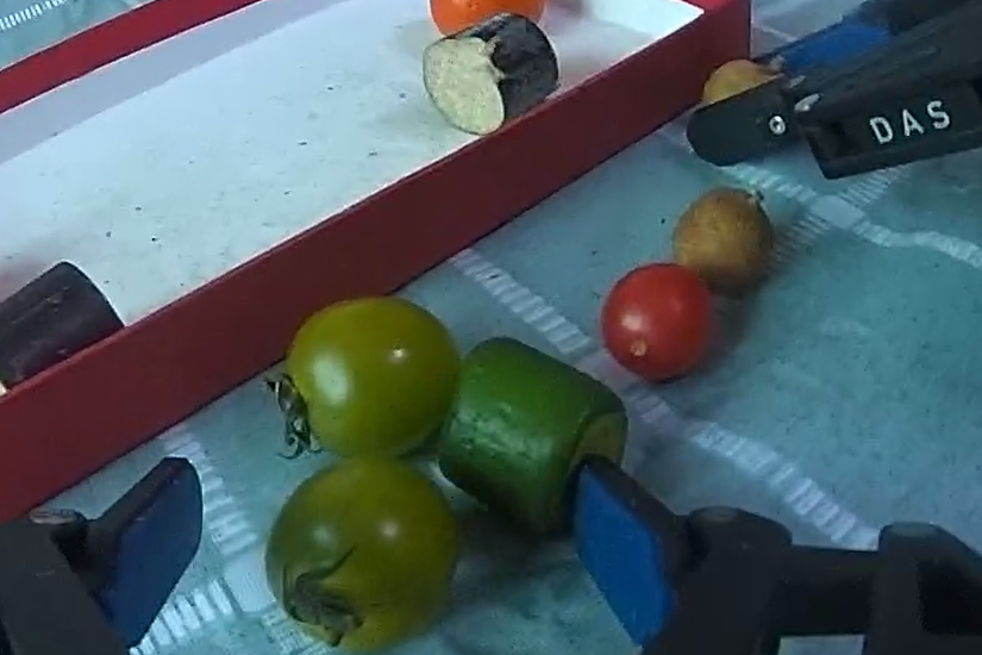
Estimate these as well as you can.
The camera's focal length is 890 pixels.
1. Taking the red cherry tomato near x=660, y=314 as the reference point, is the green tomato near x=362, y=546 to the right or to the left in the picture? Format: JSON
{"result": "left"}
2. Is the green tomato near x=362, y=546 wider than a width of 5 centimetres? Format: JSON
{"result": false}
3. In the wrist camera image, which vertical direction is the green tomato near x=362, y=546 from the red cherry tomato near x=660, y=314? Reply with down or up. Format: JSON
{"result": "down"}
